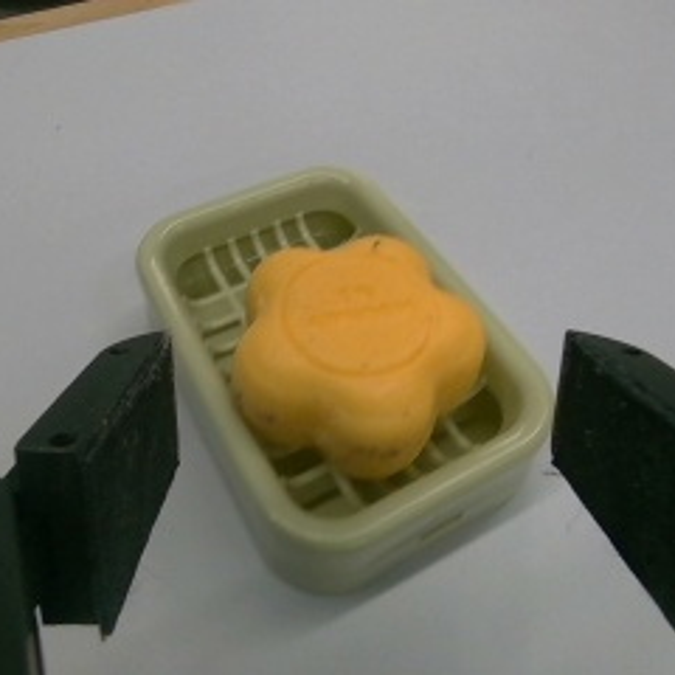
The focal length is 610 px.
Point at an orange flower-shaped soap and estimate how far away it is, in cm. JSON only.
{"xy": [358, 352], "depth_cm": 14.3}
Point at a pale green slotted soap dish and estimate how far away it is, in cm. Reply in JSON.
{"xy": [367, 541], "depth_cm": 13.9}
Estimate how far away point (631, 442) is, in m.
0.08
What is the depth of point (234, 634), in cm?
15.3
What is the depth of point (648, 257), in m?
0.23
